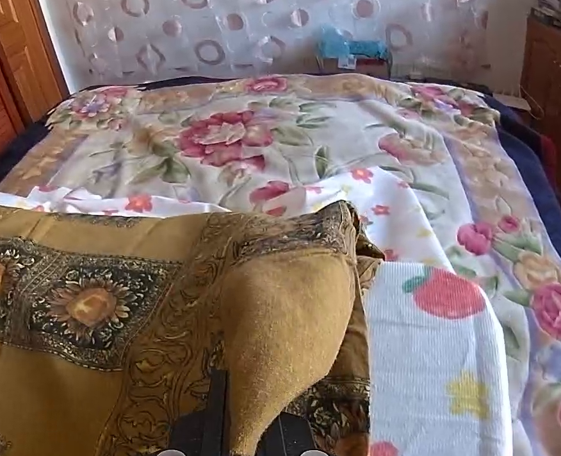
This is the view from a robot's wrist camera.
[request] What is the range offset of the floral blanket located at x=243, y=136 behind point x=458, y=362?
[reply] around 29.3 inches
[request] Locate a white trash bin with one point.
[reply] no white trash bin in this image
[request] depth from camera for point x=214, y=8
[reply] around 65.2 inches
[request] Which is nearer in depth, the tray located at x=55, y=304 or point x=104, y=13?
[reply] not found
